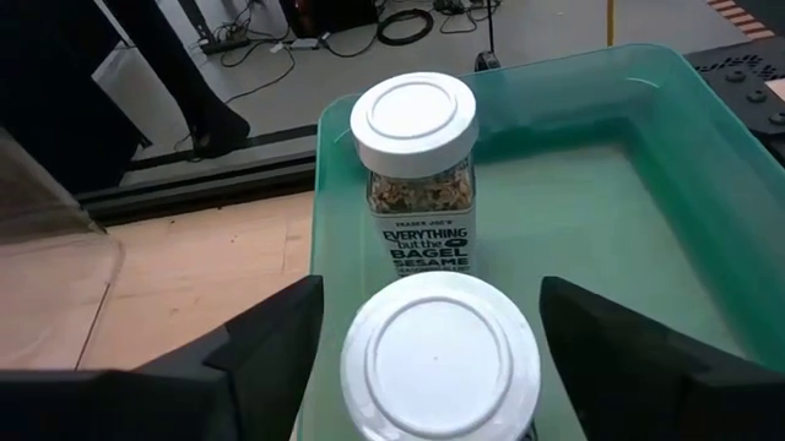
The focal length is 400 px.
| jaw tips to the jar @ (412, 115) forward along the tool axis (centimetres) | 4.6 |
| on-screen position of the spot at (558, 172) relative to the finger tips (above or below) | above |
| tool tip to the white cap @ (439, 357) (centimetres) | 2.3 |
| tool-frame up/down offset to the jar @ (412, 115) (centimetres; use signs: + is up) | 4.2 |
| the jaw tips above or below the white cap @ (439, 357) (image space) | above |
